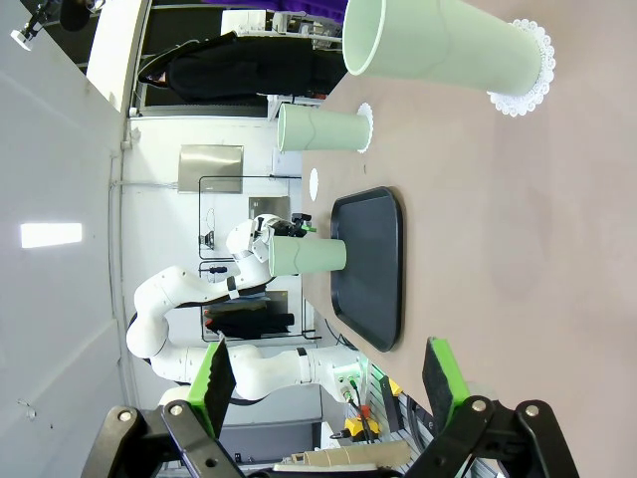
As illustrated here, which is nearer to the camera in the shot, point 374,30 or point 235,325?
point 374,30

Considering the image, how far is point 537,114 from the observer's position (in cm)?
25.9

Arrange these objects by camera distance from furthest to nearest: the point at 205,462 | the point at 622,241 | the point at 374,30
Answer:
the point at 374,30 → the point at 622,241 → the point at 205,462

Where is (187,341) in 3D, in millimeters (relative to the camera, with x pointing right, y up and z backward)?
(-1683, -1138, -4148)

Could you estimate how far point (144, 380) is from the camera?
4015 millimetres

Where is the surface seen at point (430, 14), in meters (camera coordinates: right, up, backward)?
(0.071, 0.156, -0.199)

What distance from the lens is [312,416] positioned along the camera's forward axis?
175.75 inches

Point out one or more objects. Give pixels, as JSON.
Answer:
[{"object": "small white disc", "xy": [313, 182]}]

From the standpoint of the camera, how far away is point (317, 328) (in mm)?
4371

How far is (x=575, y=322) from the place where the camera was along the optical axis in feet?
0.754

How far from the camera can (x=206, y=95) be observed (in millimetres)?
2270

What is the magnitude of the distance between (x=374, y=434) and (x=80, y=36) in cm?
533.7

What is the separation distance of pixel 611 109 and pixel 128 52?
487.9cm

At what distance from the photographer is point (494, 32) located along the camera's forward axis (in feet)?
0.718

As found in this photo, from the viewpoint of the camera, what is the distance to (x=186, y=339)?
4145 mm

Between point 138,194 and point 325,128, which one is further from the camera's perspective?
point 138,194

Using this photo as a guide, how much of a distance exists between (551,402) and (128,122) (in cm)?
485.7

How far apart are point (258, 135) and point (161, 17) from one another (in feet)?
7.285
